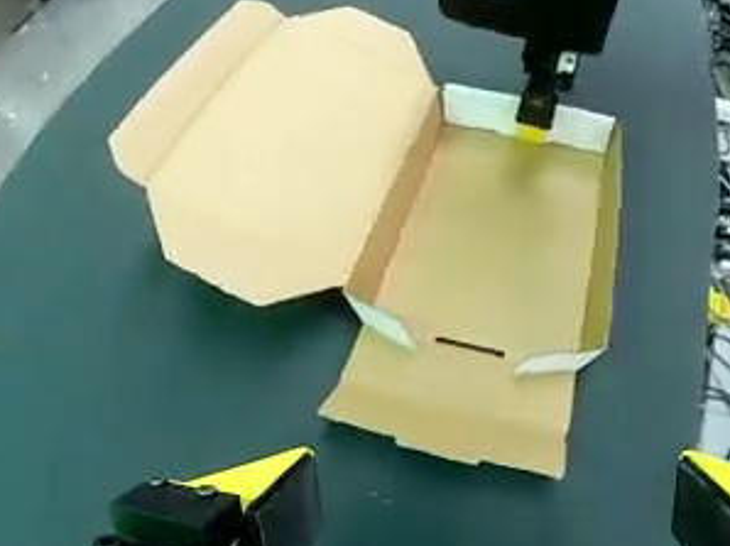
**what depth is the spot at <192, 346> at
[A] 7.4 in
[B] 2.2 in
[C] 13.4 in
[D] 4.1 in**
C

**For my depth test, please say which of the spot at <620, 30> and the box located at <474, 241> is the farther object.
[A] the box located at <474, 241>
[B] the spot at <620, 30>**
B

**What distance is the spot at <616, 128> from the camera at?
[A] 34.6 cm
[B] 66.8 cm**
A

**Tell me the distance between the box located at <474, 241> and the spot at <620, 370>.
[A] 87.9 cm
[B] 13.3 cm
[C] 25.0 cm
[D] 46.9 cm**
B

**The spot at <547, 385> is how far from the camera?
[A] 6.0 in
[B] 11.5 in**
B

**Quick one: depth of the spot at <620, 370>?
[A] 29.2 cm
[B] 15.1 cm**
A

